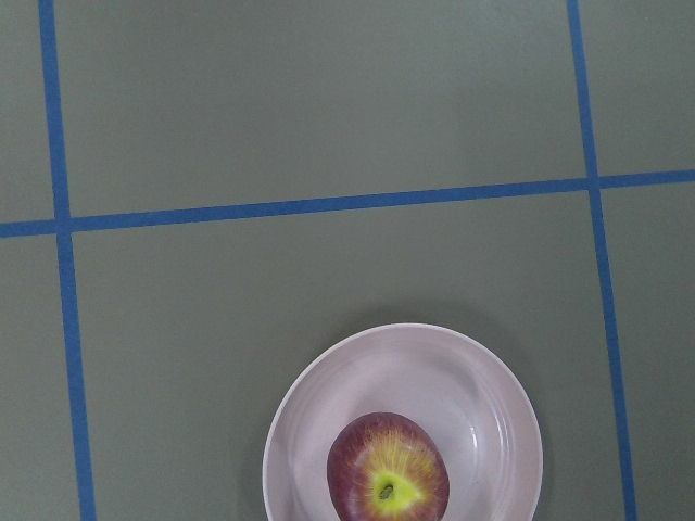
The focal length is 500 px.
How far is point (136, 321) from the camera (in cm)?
35.9
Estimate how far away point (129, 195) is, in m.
0.361
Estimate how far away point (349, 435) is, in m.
0.322
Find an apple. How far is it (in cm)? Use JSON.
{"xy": [387, 471], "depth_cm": 30.4}
